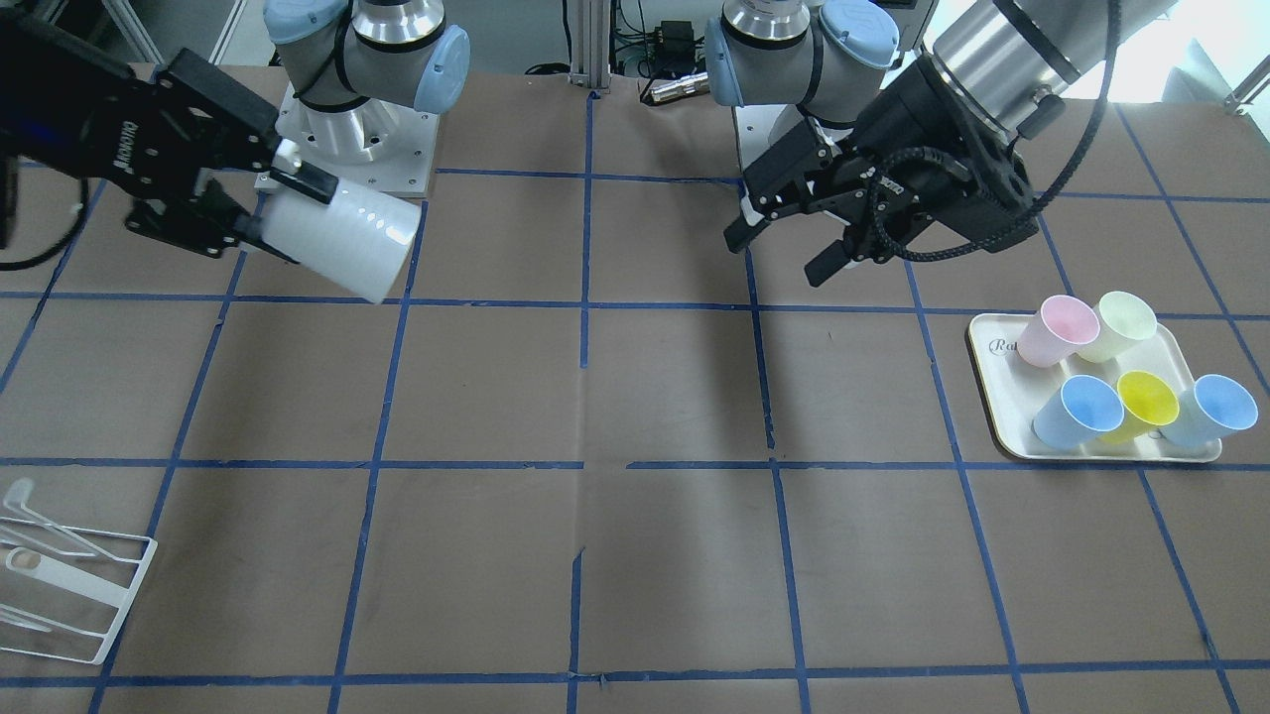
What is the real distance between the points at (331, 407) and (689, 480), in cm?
45.9
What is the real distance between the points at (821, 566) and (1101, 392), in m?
0.413
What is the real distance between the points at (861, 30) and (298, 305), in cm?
84.8
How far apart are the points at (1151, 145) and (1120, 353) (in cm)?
48.0
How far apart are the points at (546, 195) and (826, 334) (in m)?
0.469
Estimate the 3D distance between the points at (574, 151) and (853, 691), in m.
0.851
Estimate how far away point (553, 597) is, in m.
0.771
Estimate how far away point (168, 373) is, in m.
0.887
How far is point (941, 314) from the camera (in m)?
0.990
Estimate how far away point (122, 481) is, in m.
0.813
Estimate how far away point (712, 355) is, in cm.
93.9
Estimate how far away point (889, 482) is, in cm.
86.1
